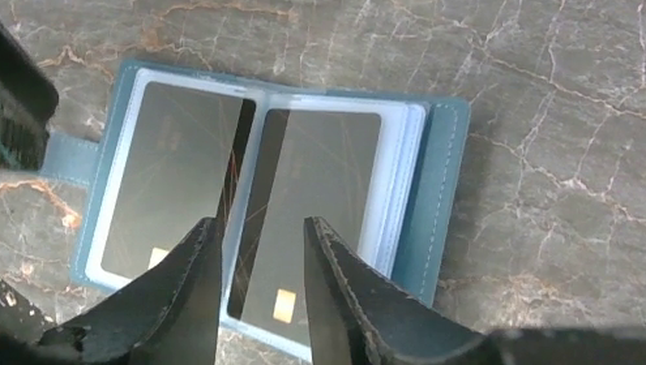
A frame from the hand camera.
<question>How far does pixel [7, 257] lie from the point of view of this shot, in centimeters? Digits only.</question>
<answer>25.8</answer>
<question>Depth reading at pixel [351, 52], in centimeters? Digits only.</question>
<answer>23.4</answer>
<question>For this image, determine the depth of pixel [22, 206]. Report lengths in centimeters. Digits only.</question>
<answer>25.9</answer>
